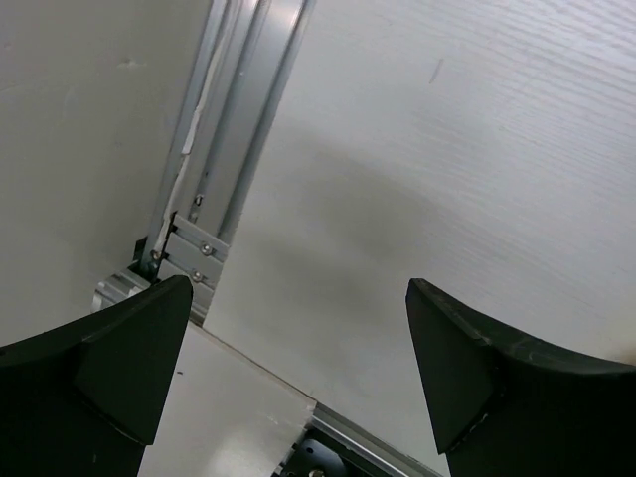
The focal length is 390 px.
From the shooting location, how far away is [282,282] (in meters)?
0.29

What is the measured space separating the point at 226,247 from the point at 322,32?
0.18 meters

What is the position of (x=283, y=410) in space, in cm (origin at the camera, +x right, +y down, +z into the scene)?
(-2.3, 14.2, 32.8)

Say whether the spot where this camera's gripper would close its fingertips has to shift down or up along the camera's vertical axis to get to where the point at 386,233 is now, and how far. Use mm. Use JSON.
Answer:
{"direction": "up", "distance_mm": 23}

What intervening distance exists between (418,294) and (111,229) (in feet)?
0.93

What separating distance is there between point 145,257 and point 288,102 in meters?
0.21

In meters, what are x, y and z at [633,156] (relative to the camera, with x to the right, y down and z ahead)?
(0.165, -0.044, 0.198)

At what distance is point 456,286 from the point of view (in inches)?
9.87

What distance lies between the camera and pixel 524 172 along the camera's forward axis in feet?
0.71

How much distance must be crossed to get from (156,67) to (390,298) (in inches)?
9.00

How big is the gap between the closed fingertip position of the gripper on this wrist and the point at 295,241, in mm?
131

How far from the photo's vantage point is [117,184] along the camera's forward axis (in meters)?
0.30

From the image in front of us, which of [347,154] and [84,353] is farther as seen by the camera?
[347,154]

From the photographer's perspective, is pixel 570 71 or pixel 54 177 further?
pixel 54 177

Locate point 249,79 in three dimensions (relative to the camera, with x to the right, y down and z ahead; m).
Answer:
(-0.043, -0.115, 0.275)

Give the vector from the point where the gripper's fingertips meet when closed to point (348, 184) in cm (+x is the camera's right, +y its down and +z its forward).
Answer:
(3.0, -5.4, 10.3)

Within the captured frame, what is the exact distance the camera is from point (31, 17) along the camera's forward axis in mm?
186

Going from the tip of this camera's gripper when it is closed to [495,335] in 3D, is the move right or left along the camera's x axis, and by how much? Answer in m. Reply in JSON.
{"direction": "right", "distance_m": 0.048}

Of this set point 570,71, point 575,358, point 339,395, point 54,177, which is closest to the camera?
point 575,358

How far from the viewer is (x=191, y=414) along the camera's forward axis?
1.212 feet

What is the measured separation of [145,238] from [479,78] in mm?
302

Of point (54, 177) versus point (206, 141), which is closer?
point (54, 177)

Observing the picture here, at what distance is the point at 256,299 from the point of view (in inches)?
12.11

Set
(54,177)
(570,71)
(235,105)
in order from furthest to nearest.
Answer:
(235,105) > (54,177) > (570,71)

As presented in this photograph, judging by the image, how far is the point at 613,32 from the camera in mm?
184

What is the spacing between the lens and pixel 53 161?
24.3 cm

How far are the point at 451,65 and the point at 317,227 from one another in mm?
127
